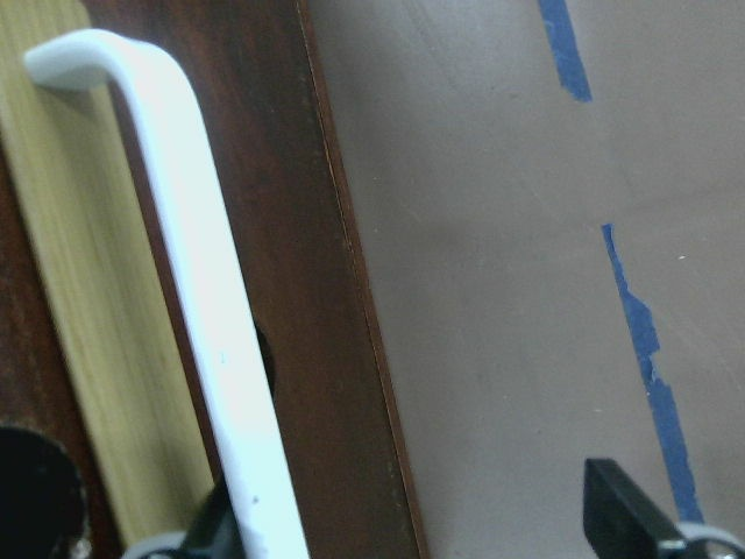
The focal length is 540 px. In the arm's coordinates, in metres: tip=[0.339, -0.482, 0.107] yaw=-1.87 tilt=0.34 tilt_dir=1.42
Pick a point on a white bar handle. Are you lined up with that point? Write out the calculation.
White bar handle: pixel (78, 61)
Spot straight below the gripper: (477, 364)
Gap right in the picture ≈ -0.063 m
Gap up in the picture ≈ 0.113 m
Picture right, in the arm's axes = (cos(yaw), sin(yaw)) = (cos(-1.87), sin(-1.87)) = (-0.295, -0.956)
Picture up, in the arm's axes = (-sin(yaw), cos(yaw)) = (0.956, -0.295)
Move = gap right * picture right + gap up * picture up = -0.063 * (-0.295, -0.956) + 0.113 * (0.956, -0.295) = (0.127, 0.027) m
New position = tip + move = (0.339, -0.482) + (0.127, 0.027) = (0.466, -0.455) m
Length of the move = sqrt(0.127^2 + 0.027^2) = 0.130 m
Lined up (within 0.02 m)? 0.130 >= 0.02, so no
